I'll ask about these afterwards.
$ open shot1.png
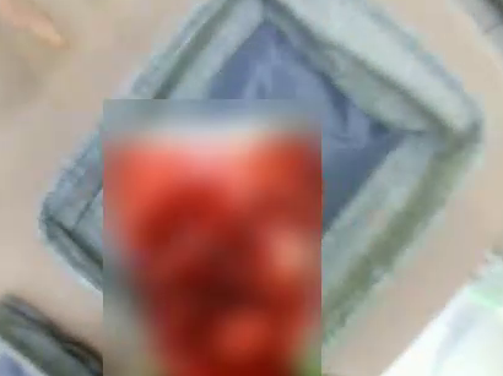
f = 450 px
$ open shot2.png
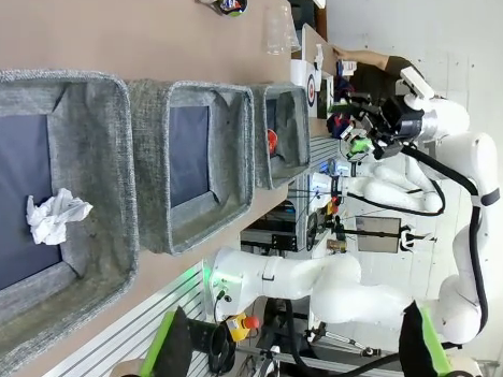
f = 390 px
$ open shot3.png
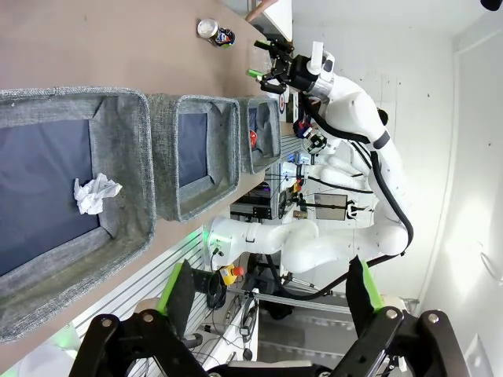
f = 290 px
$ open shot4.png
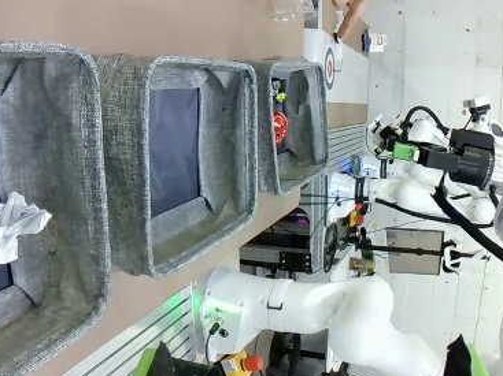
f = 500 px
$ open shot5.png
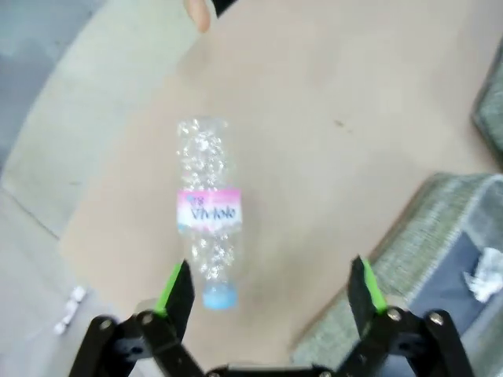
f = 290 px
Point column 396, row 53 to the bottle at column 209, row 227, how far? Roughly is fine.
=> around 264 millimetres
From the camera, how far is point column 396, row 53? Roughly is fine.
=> around 258 millimetres
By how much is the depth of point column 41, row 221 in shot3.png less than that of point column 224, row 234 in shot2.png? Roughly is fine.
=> 508 millimetres
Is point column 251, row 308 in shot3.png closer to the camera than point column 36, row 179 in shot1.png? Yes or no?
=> no
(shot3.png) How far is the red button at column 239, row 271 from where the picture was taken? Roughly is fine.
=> around 1161 millimetres
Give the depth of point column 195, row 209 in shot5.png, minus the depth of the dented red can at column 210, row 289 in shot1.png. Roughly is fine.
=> 130 millimetres
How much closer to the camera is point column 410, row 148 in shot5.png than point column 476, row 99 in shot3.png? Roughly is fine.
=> 1973 millimetres
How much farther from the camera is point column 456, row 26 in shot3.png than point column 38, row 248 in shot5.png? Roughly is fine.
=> 928 millimetres
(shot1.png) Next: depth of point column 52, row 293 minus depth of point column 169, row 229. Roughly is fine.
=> around 261 millimetres
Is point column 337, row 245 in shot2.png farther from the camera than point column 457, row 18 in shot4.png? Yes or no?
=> no
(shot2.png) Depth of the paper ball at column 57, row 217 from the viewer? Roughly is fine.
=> around 360 millimetres
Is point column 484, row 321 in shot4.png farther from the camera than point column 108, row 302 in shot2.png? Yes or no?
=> yes
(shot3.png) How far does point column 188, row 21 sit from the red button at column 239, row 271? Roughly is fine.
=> around 944 millimetres
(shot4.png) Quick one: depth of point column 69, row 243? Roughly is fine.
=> around 409 millimetres
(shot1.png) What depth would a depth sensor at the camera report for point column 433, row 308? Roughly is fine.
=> around 391 millimetres
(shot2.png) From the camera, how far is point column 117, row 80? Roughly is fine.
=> around 346 millimetres
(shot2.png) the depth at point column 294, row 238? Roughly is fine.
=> around 2125 millimetres
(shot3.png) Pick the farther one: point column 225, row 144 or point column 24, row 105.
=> point column 225, row 144
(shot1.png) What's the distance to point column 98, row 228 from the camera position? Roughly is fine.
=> around 345 millimetres
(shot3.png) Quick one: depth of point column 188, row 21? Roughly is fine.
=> around 538 millimetres
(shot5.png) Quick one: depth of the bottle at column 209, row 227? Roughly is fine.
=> around 228 millimetres
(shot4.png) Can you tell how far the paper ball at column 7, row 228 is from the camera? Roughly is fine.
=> around 363 millimetres
